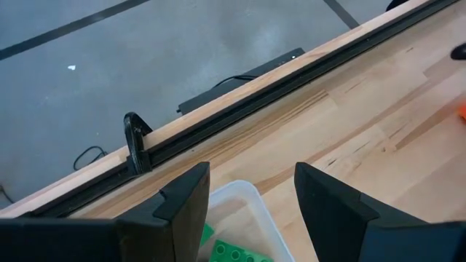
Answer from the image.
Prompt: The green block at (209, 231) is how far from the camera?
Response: It's 24.5 cm away.

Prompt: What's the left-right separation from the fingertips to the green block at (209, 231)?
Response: That's 3.7 cm to the left.

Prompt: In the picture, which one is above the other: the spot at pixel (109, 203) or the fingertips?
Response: The fingertips appear above the spot at pixel (109, 203) in the picture.

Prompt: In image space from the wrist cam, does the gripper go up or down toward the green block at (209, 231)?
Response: Head down to aim at the green block at (209, 231).

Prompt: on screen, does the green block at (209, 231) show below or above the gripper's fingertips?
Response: In the photo, the green block at (209, 231) is below the gripper's fingertips.

